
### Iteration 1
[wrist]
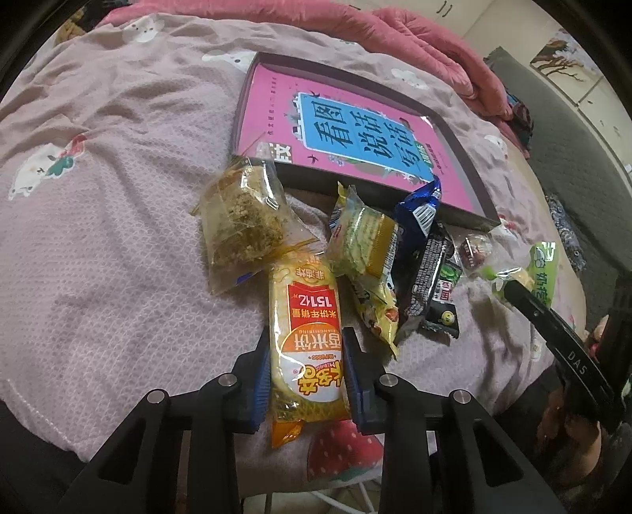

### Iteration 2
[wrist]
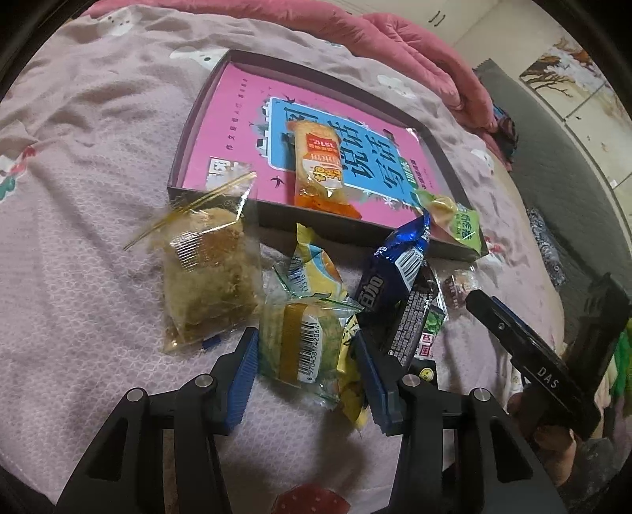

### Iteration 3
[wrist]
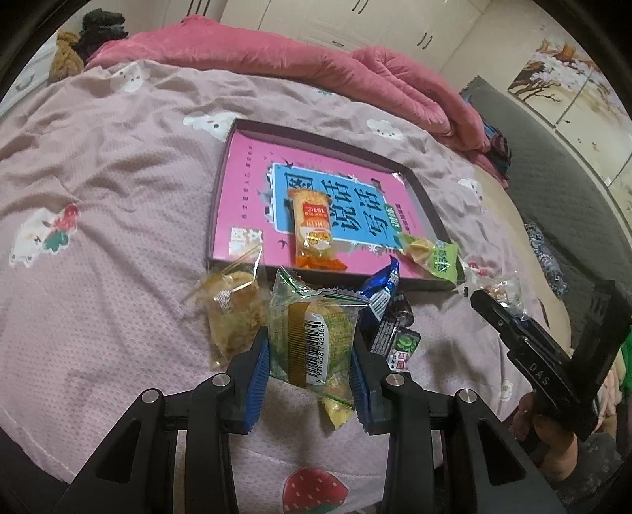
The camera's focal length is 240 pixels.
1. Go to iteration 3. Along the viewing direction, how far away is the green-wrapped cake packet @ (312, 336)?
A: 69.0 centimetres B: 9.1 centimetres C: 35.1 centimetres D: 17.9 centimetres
B
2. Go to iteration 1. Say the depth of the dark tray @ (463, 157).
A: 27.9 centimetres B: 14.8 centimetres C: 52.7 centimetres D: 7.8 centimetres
A
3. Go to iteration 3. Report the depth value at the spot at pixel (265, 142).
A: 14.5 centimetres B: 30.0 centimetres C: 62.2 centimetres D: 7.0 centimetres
B
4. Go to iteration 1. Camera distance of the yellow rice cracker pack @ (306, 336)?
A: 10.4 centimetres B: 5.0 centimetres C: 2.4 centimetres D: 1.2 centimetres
A
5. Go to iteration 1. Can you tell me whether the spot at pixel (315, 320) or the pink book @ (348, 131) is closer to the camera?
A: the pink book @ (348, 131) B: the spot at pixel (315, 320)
B
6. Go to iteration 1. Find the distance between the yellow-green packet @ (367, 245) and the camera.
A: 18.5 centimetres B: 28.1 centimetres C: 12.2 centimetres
C
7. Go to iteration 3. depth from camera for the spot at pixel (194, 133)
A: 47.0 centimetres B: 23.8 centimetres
B
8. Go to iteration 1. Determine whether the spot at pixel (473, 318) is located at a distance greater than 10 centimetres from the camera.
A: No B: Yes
B
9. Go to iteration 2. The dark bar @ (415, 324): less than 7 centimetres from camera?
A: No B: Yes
A
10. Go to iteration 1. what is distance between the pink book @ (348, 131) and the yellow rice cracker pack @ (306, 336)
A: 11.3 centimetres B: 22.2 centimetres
B
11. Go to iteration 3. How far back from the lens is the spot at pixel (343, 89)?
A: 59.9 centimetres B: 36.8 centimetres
A
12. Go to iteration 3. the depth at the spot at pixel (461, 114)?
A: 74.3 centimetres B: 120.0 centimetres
A
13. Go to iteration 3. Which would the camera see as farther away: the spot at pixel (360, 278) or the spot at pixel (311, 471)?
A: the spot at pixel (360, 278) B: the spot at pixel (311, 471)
A
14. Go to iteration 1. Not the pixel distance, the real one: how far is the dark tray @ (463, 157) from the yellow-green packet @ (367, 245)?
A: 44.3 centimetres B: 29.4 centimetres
B
